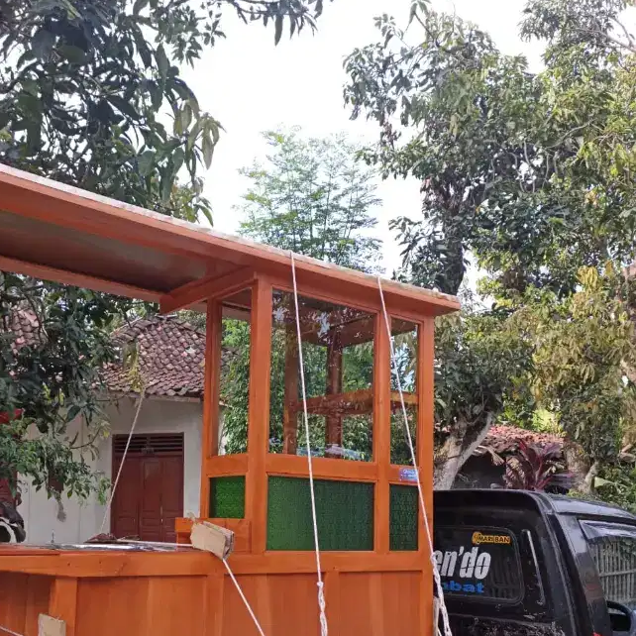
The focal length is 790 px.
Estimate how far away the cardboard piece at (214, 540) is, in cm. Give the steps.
Edge pixels: (190, 530), (233, 547)
Actual size ≈ 14.9 cm
Size in the image = √((233 - 190)² + (547 - 530)²) = 46 px
Depth = focal length × actual size / size in the image = 790 × 14.9 / 46 = 255.9 cm
